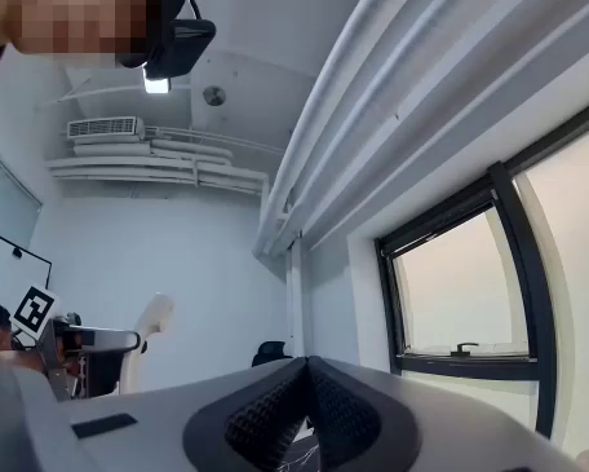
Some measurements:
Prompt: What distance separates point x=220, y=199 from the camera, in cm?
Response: 244.7cm.

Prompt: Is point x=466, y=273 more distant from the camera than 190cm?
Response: No.

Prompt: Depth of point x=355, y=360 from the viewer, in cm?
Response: 105.1cm.

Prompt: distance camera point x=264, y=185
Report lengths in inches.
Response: 85.0in.

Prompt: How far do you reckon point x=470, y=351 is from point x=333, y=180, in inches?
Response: 47.3in.

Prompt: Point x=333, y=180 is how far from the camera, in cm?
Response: 111.0cm.

